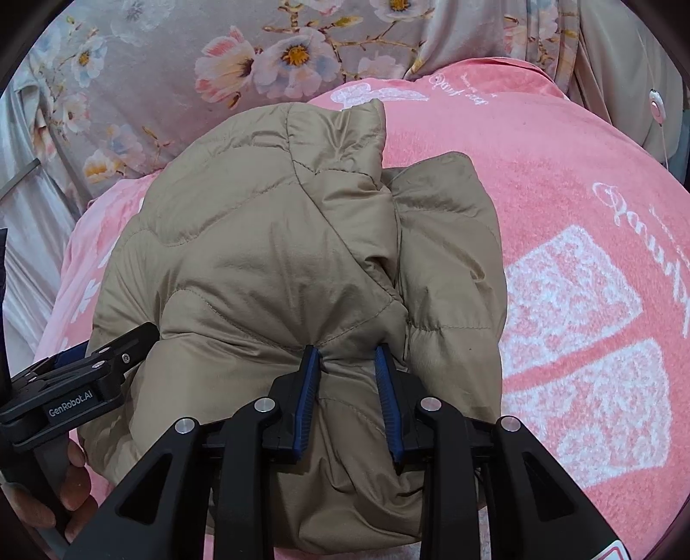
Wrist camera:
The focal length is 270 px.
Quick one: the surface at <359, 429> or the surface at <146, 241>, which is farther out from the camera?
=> surface at <146, 241>
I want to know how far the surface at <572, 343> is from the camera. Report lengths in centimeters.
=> 11
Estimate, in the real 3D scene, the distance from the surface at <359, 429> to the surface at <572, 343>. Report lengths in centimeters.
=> 12
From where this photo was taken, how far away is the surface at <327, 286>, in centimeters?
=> 11
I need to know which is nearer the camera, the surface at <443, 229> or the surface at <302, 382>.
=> surface at <302, 382>
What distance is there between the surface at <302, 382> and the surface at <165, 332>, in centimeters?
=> 8
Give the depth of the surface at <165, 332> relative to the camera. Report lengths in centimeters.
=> 11
